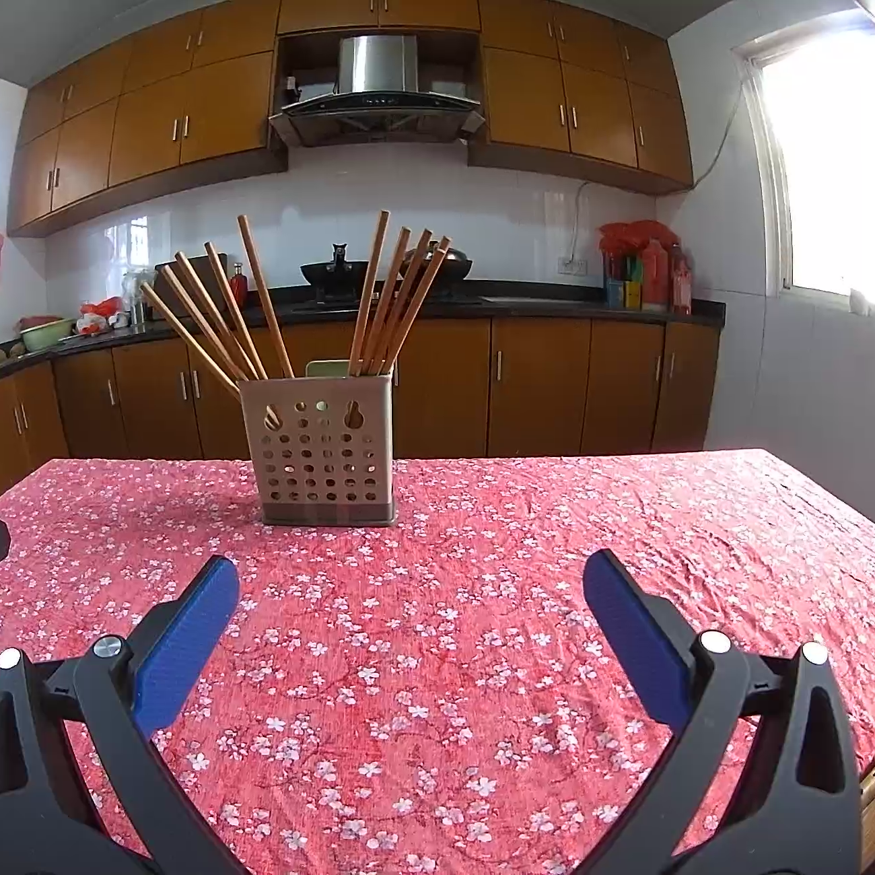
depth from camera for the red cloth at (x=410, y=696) It's roughly 20.6 cm from the lens.
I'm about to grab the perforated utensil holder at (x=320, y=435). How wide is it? Somewhere near 12.7 cm.
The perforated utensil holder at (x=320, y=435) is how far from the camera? 34.7 cm.
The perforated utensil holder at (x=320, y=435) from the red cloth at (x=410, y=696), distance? Straight line: 22.0 cm.
